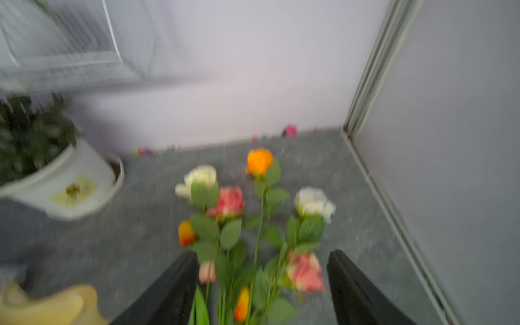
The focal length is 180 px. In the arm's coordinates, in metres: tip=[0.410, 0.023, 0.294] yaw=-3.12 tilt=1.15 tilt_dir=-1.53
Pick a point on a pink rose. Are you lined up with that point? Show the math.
Pink rose: at (304, 269)
Going straight down, the gripper lands at: (268, 300)
Gap right in the picture ≈ 0.058 m
Gap up in the picture ≈ 0.037 m
Picture right, in the arm's axes = (cos(yaw), sin(yaw)) = (cos(-3.12), sin(-3.12)) = (-1.000, -0.022)
Picture up, in the arm's axes = (-sin(yaw), cos(yaw)) = (0.022, -1.000)
Move = gap right · picture right + gap up · picture up = 0.058 · (-1.000, -0.022) + 0.037 · (0.022, -1.000) = (-0.057, -0.038) m
New position = tip + move = (0.410, 0.023) + (-0.057, -0.038) = (0.353, -0.015) m
Distance to move = √((-0.057)² + (-0.038)²) = 0.069 m
Lined up (within 0.02 m)? 0.069 ≥ 0.02, so no
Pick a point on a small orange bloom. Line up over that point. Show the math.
Small orange bloom: at (187, 234)
Going straight down, the gripper lands at: (268, 300)
Gap right in the picture ≈ -0.159 m
Gap up in the picture ≈ 0.096 m
Picture right, in the arm's axes = (cos(yaw), sin(yaw)) = (cos(-3.12), sin(-3.12)) = (-1.000, -0.022)
Picture up, in the arm's axes = (-sin(yaw), cos(yaw)) = (0.022, -1.000)
Move = gap right · picture right + gap up · picture up = -0.159 · (-1.000, -0.022) + 0.096 · (0.022, -1.000) = (0.161, -0.093) m
New position = tip + move = (0.410, 0.023) + (0.161, -0.093) = (0.571, -0.070) m
Distance to move = √(0.161² + (-0.093)²) = 0.186 m
Lined up already (within 0.02 m)? 0.186 ≥ 0.02, so no
